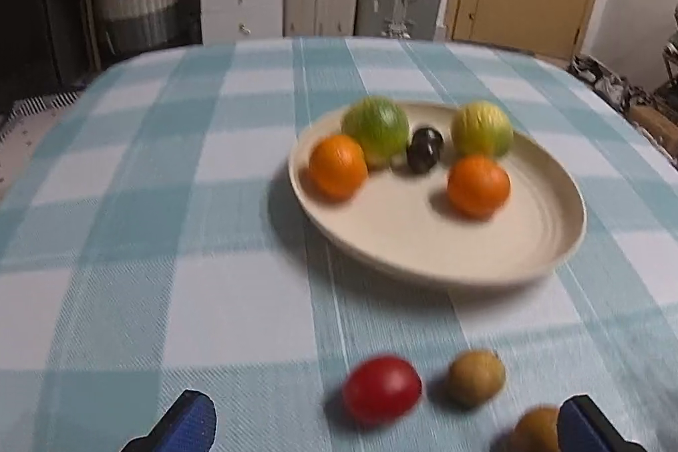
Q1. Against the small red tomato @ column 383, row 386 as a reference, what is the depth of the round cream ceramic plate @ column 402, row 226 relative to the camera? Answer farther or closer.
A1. Farther

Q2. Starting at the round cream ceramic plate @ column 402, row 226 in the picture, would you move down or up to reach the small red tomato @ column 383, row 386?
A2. Down

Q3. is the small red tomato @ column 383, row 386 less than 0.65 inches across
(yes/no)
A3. No

